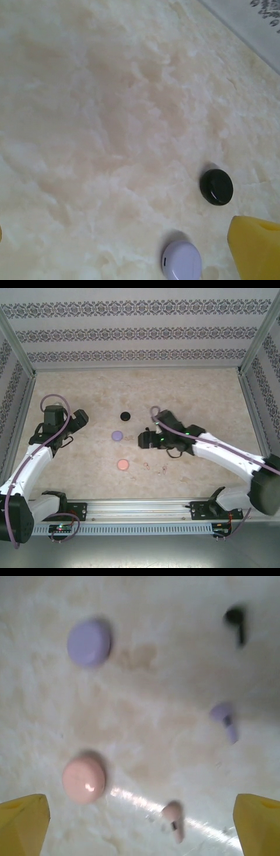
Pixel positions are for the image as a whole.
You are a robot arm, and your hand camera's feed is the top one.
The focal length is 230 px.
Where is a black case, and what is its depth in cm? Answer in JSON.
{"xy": [216, 186], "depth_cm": 29.8}
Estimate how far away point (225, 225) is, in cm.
31.7
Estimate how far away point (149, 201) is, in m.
0.27
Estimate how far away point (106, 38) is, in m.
0.29
